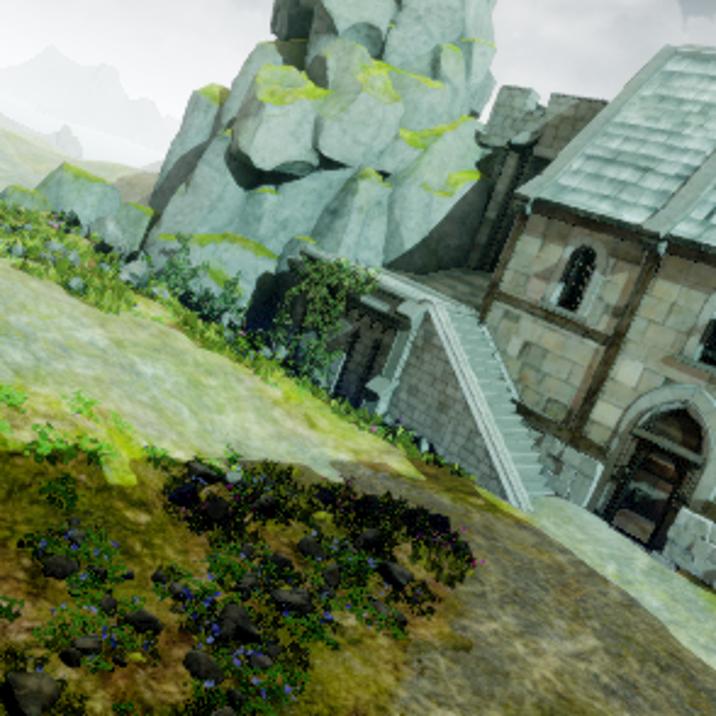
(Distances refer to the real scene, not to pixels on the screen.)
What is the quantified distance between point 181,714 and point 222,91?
30.9m

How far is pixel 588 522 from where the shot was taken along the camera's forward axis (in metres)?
22.3

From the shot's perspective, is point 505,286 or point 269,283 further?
point 269,283

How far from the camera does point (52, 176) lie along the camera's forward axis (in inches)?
1149

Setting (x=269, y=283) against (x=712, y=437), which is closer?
(x=712, y=437)

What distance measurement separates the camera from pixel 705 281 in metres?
21.6

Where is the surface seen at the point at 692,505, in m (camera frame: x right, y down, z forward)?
(7.76, 3.39, 21.49)

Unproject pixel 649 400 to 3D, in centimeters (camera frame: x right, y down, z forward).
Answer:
(712, 92, 2221)

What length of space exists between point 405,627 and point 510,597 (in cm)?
344

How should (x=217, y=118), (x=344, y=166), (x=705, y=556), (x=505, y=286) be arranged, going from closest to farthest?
(x=705, y=556), (x=505, y=286), (x=344, y=166), (x=217, y=118)

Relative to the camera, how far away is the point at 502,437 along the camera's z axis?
75.2ft

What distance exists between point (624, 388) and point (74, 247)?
662 inches

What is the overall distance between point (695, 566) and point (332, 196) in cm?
1609

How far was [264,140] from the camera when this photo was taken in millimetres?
27213

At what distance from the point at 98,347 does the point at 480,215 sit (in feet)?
58.0

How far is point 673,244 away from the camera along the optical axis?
21889 mm

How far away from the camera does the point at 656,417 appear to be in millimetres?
22135

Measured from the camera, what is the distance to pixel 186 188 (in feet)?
95.0

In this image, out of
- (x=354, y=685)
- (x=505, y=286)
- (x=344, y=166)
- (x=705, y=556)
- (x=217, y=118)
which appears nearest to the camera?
(x=354, y=685)

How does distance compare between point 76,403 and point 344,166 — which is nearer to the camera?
point 76,403

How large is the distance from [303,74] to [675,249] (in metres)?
14.9

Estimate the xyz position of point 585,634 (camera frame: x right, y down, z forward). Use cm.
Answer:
(390, 492, 1598)

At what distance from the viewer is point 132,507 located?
12975 mm
